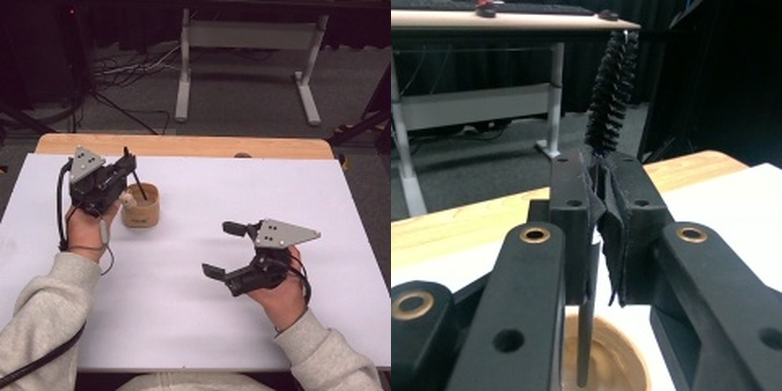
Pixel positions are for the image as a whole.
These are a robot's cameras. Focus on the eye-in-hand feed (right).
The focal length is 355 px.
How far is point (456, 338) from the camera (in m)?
0.062
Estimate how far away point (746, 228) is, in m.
0.413
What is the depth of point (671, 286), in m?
0.072
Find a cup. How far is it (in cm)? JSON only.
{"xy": [613, 367], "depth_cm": 18.8}
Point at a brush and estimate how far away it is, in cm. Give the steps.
Position in the image: (610, 84)
Opposite edges: (596, 155), (626, 32)
Size in pixels = sqrt((626 - 596)**2 + (155 - 32)**2) = 127 px
True size ~ 3.8 cm
Depth = focal length * true size / size in pixels = 355 * 3.8 / 127 = 10.6 cm
